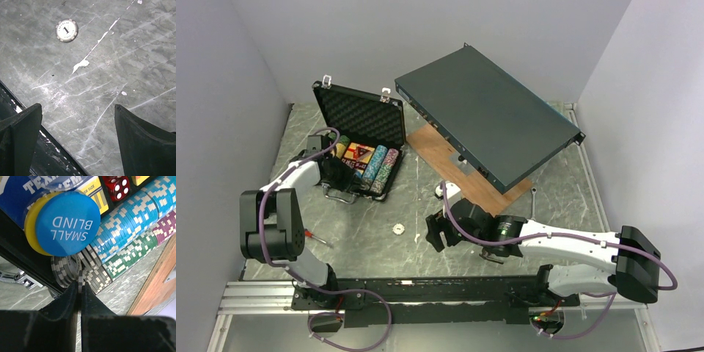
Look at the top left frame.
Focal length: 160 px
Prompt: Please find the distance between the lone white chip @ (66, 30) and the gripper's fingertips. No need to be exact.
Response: approximately 166 millimetres

